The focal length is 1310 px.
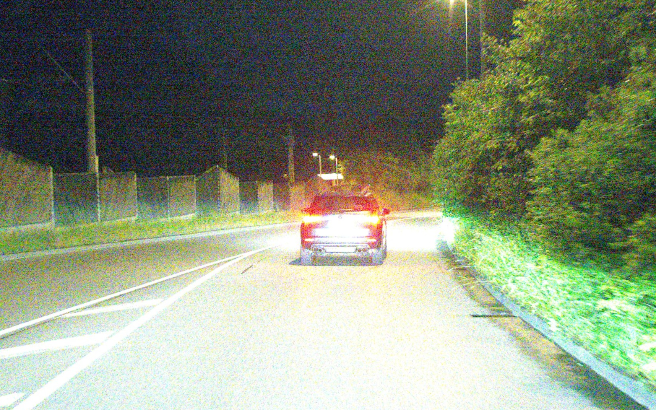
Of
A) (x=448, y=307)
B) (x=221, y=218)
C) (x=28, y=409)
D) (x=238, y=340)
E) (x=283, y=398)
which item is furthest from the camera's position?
(x=221, y=218)

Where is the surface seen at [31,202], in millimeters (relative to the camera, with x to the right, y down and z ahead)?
(-7709, -65, 34046)

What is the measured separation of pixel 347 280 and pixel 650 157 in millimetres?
13290

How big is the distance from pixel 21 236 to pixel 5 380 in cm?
2252

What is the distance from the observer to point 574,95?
20154mm

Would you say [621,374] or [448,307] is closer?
[621,374]

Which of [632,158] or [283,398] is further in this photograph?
[632,158]

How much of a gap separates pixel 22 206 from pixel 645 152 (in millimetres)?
24640

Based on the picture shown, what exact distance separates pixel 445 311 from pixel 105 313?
4618 mm

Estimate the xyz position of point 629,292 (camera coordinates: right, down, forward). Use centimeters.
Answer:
(214, 62, 931)

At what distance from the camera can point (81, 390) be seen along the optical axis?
10.4 meters

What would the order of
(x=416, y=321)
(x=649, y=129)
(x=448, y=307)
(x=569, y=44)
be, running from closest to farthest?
(x=649, y=129)
(x=416, y=321)
(x=448, y=307)
(x=569, y=44)

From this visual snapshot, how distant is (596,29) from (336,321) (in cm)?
726

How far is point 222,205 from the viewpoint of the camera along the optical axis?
54626 millimetres

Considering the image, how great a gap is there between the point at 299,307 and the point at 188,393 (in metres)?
8.10

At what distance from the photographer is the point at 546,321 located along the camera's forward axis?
1490 centimetres

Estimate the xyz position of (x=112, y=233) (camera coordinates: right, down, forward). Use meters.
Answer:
(-6.28, 0.82, 38.19)

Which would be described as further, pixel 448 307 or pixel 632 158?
pixel 448 307

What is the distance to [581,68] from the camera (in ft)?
63.8

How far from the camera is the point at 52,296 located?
20.6 m

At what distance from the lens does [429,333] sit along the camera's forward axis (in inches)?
587

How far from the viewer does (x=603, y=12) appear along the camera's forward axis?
834 inches

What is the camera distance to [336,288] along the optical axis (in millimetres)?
22071
